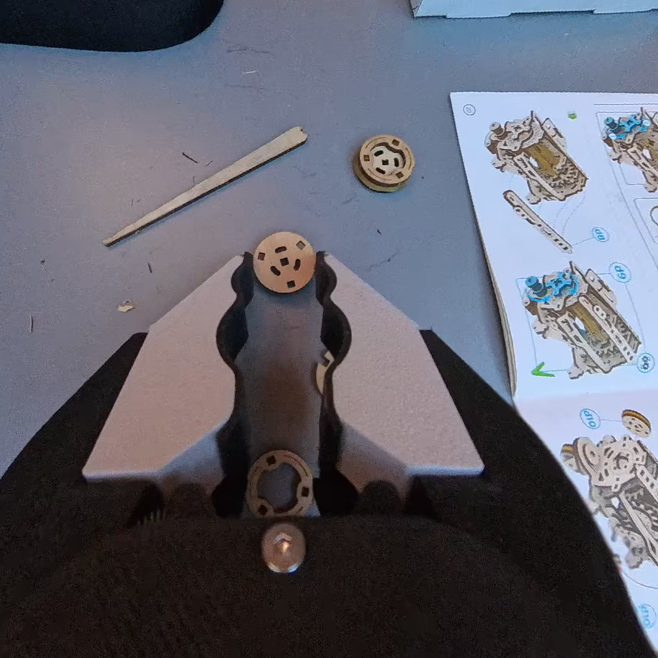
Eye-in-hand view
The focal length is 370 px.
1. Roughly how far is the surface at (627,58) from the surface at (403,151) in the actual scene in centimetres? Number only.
15.8
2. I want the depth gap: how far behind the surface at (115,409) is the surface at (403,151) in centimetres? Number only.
9.7
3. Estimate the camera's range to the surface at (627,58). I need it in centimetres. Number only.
21.4
